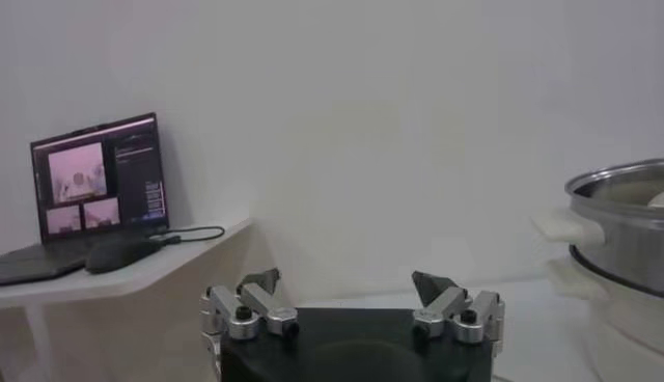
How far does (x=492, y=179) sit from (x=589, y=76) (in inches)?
9.04

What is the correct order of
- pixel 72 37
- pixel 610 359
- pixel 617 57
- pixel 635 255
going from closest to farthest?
pixel 635 255, pixel 610 359, pixel 617 57, pixel 72 37

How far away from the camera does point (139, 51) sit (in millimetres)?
755

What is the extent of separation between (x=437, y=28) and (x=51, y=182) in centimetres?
93.4

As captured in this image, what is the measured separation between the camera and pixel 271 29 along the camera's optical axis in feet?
2.240

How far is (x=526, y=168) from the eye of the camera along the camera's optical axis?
0.614m

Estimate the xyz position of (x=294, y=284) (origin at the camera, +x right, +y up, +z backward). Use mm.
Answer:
(-86, -201, -743)

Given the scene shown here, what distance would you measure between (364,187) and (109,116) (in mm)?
620

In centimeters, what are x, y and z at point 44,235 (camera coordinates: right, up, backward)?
(-70.8, -10.4, -82.5)

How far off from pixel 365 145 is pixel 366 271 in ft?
0.840

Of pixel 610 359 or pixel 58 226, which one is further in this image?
pixel 58 226

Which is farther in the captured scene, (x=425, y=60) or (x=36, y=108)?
(x=36, y=108)

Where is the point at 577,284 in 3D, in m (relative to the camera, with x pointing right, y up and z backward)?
(0.248, -0.094, -0.344)

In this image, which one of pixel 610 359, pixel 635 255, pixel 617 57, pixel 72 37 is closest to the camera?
pixel 635 255

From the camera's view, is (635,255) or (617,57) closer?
(635,255)

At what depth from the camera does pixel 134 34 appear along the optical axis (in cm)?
75.2

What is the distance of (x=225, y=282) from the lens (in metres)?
0.776

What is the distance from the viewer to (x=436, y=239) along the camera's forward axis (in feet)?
2.182

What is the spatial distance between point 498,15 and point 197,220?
0.727 m

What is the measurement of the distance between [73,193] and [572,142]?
1.061 meters

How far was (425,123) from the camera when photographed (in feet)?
2.105

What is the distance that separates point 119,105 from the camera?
0.782 meters

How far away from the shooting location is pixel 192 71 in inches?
28.82
